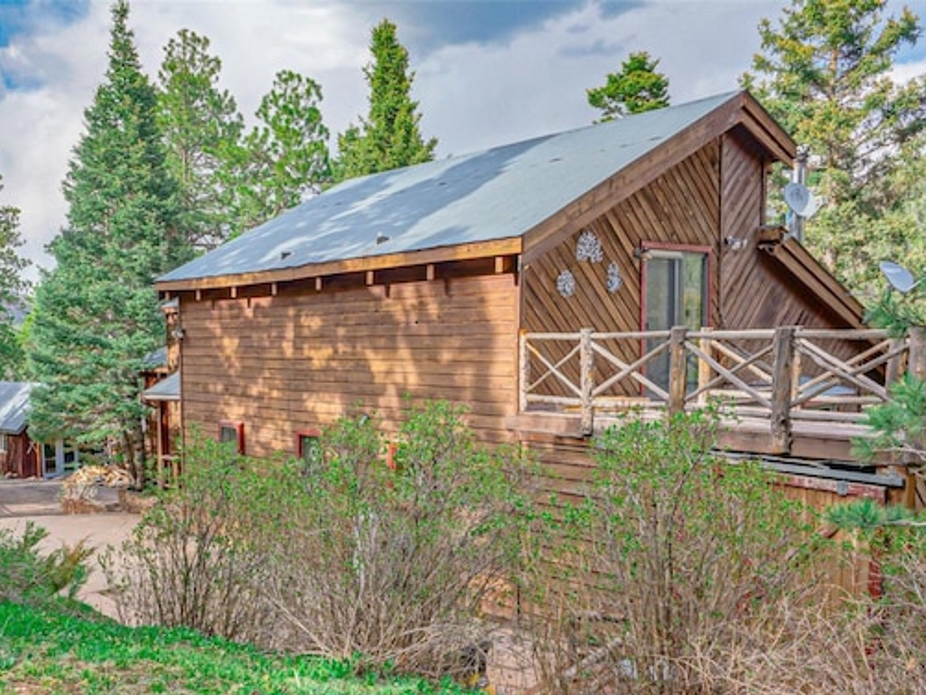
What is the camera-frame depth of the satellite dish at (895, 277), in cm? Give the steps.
Opposite edges: (883, 260), (906, 294)
Physical size across the view ~ 26.3 cm
Size in pixels = sqrt((906 - 883)**2 + (294 - 260)**2) = 41 px
Focal length ~ 780 px
Depth = focal length * physical size / size in pixels = 780 * 26.3 / 41 = 500.3 cm
